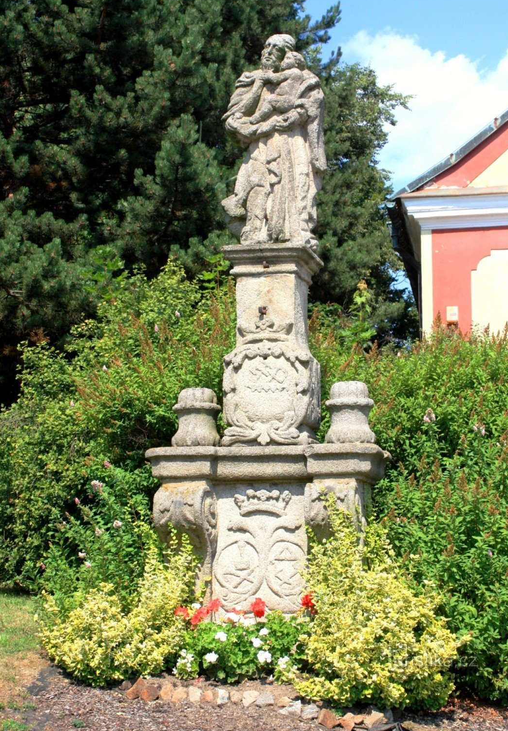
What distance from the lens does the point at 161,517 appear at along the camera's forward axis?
21.0ft

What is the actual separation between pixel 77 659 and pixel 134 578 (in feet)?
3.12

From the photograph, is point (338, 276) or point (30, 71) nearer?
point (30, 71)

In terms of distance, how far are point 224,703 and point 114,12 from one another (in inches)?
375

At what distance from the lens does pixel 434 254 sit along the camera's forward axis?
1386cm

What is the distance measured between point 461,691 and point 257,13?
12.0m

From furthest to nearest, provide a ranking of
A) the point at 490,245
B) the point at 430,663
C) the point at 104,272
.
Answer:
1. the point at 490,245
2. the point at 104,272
3. the point at 430,663

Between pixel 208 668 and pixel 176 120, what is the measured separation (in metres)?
8.45

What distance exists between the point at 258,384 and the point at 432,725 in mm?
2416

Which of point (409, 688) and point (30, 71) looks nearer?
point (409, 688)

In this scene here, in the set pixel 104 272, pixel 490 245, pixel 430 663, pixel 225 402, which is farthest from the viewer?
pixel 490 245

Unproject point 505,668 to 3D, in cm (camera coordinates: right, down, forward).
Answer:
(140, 169, 554)

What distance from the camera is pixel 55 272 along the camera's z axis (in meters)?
11.3

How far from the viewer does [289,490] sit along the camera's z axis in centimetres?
650

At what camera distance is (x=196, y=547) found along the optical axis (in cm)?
649

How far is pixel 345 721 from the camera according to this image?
5292 millimetres

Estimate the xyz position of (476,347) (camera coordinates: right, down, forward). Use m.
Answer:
(1.93, -0.16, 8.59)

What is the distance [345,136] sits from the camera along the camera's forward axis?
60.9 feet

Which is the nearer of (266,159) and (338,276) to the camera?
(266,159)

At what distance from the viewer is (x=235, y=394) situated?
675 centimetres

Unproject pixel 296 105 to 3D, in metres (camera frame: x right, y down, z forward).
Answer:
(0.31, -1.91, 7.24)

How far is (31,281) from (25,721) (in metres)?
6.73

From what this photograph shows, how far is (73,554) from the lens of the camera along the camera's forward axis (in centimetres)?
878
